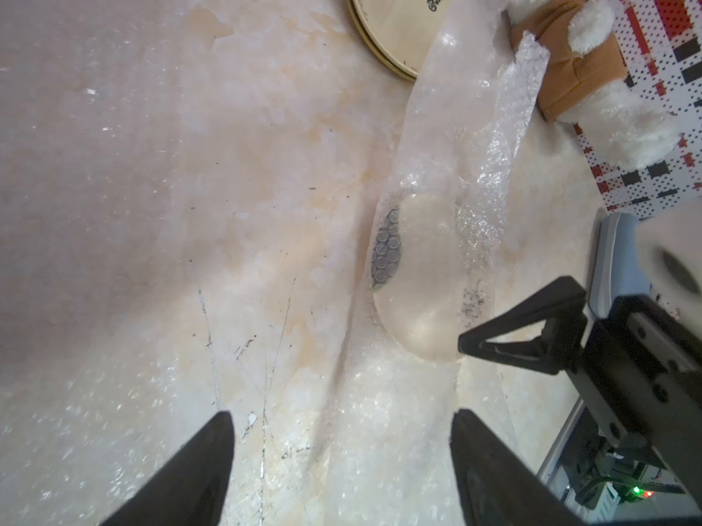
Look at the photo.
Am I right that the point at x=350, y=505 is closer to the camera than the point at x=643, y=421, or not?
no
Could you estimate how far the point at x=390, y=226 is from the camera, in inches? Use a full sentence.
The camera is separated from the point at x=390, y=226 by 11.0 inches.
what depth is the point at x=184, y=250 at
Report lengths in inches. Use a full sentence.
In camera coordinates, the point at x=184, y=250 has a depth of 7.6 inches.
